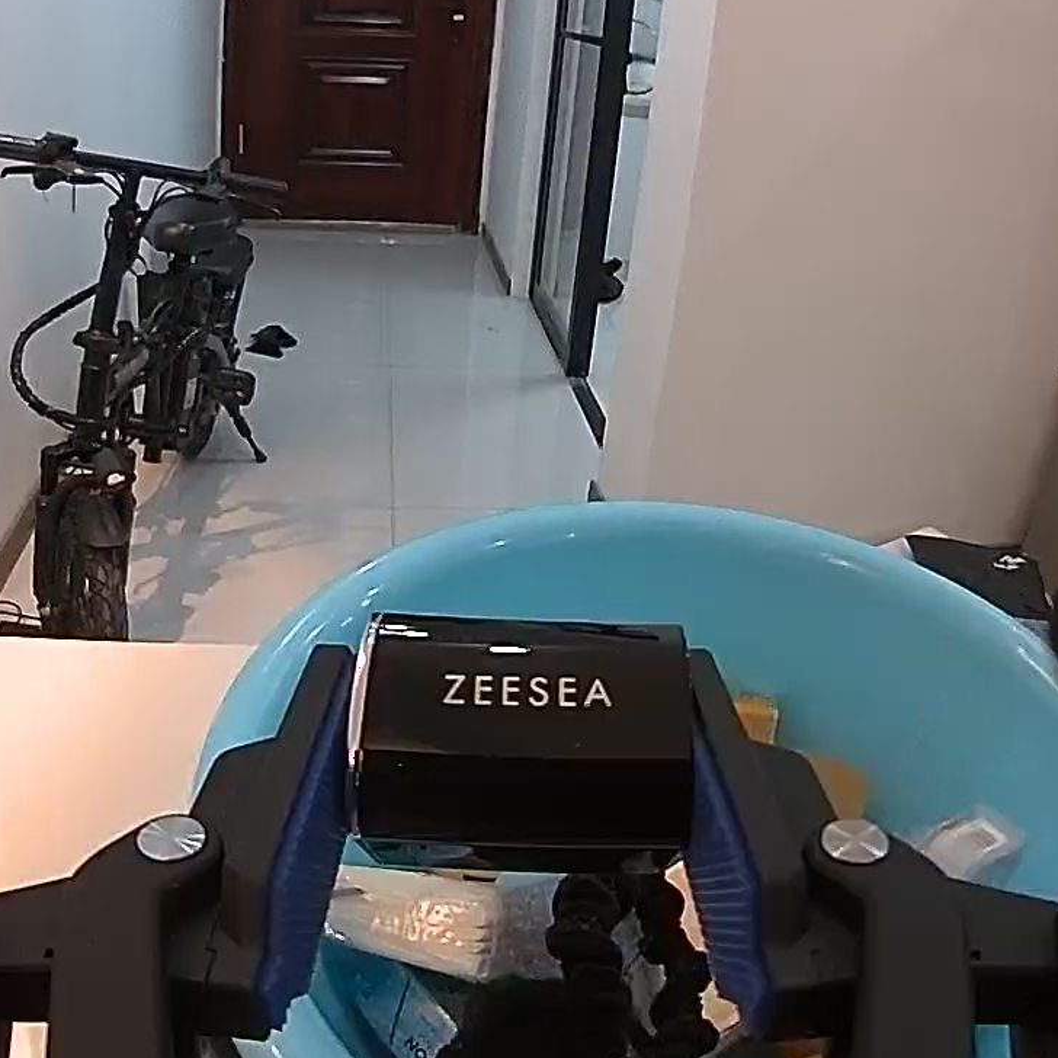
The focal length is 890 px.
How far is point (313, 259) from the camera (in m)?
3.55
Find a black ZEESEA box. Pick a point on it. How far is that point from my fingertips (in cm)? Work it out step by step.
Where the fingertips would meet: pixel (499, 672), depth ≈ 13.1 cm
Black ZEESEA box: pixel (502, 744), depth ≈ 9.8 cm
Ahead = object depth - fingertip depth = 9.8 - 13.1 = -3.3 cm
Right of the fingertips ≈ 0.0 cm
Down from the fingertips ≈ 0.0 cm
Total distance = √(ahead² + right² + down²) = √((-3.3)² + 0.0² + 0.0²) = 3.3 cm
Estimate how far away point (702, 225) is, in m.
1.42
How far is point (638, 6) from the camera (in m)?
2.20
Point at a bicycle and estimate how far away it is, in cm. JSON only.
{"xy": [195, 318], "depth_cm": 170.9}
